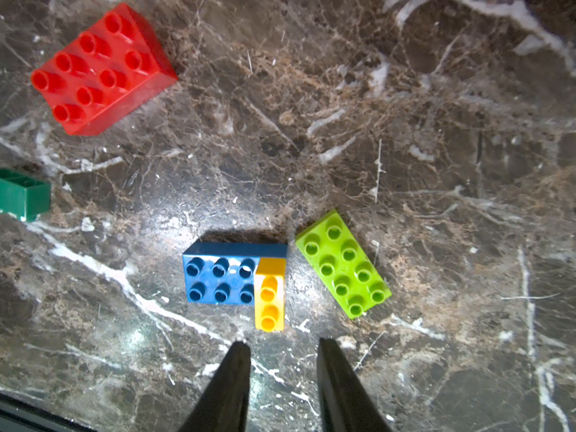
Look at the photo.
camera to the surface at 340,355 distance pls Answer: Looks like 8.3 cm.
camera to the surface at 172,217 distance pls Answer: Looks like 16.0 cm.
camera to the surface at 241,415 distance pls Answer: Looks like 8.1 cm.
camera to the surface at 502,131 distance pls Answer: Looks like 13.6 cm.
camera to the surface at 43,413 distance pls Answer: Looks like 22.1 cm.
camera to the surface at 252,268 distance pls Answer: Looks like 14.4 cm.
